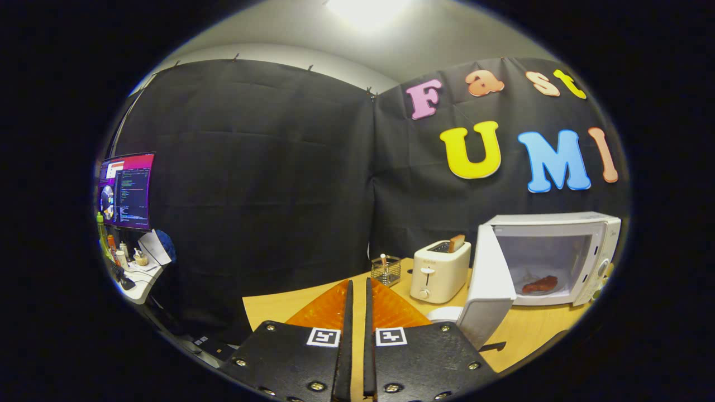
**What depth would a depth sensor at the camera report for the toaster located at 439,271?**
That's 380 mm.

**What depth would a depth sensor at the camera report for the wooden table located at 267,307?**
That's 394 mm.

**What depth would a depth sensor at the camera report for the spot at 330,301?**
That's 105 mm.

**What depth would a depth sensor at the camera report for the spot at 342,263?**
That's 989 mm.

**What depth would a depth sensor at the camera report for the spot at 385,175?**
That's 1083 mm.

